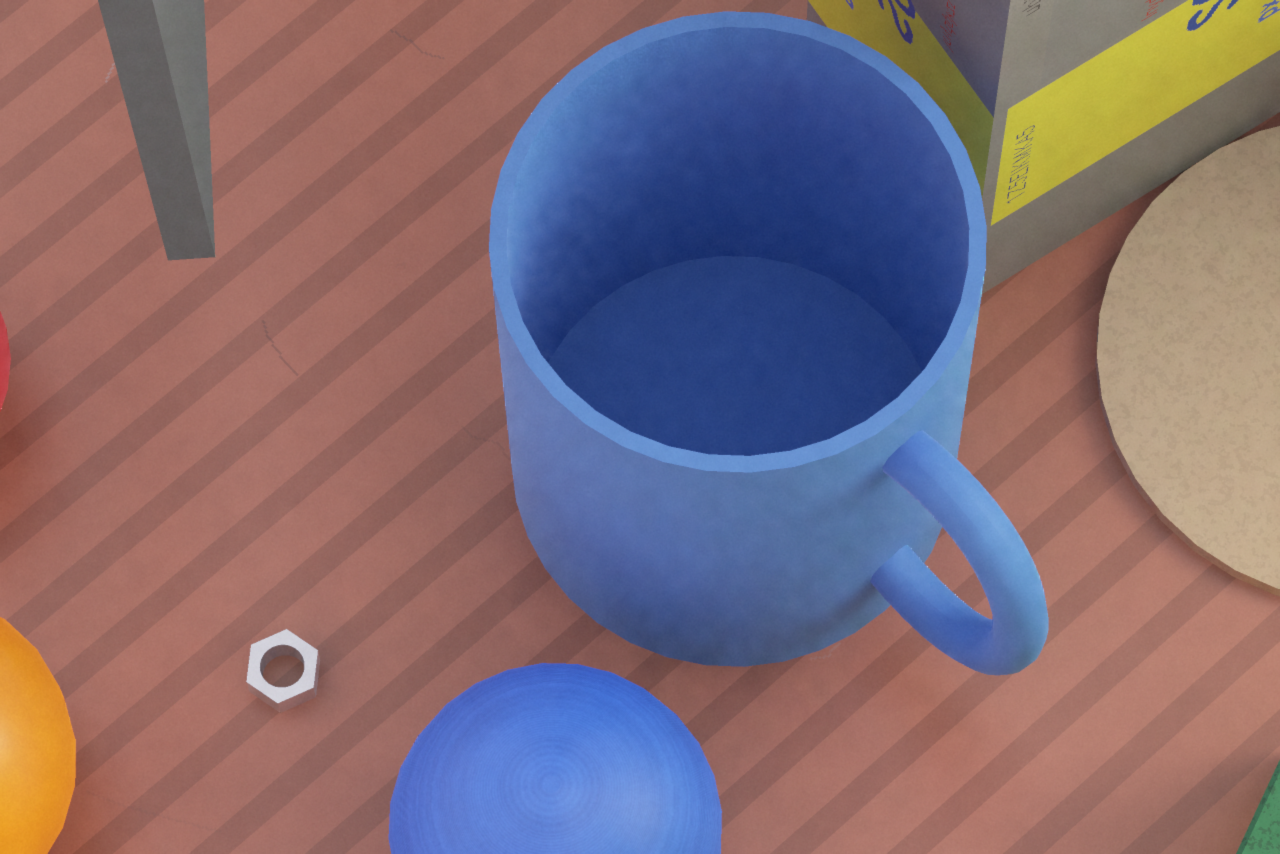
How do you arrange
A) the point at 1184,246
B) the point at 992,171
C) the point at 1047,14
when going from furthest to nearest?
the point at 1184,246
the point at 992,171
the point at 1047,14

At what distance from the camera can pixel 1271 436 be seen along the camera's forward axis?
37.44 inches

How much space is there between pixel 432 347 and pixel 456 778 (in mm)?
118

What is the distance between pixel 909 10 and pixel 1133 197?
0.321 feet

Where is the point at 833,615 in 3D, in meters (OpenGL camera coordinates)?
(0.036, -0.036, -0.924)

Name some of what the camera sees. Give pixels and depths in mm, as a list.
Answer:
- nut (272, 651): 938 mm

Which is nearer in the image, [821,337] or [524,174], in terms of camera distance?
[524,174]

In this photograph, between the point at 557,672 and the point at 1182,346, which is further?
the point at 1182,346

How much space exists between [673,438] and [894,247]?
6.2cm

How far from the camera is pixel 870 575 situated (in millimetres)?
914

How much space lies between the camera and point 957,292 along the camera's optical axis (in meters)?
0.884

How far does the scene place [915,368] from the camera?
957 millimetres

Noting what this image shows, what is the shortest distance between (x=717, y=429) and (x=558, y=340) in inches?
1.40

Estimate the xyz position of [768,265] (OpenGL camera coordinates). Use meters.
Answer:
(0.025, 0.032, -0.964)

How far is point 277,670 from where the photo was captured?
37.05 inches

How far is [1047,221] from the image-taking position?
950 millimetres

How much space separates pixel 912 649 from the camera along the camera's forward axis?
941 millimetres

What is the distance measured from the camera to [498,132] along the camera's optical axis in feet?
3.212
